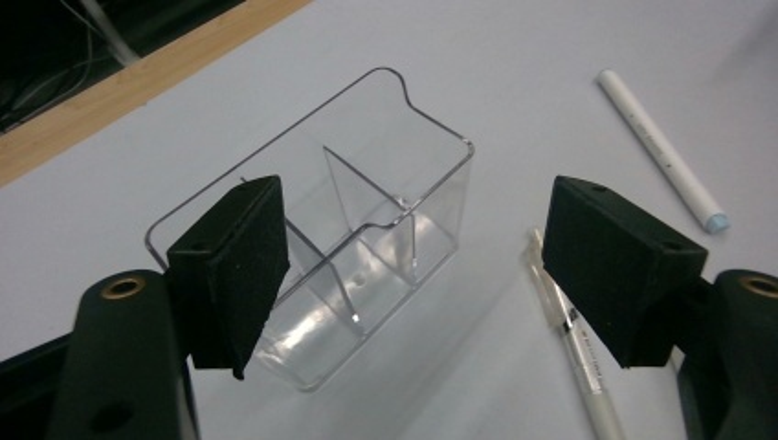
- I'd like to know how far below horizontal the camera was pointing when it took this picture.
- 56 deg
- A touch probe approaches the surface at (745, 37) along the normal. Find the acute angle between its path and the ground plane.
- 90 deg
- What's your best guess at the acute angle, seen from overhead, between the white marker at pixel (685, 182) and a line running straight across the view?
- 79 deg
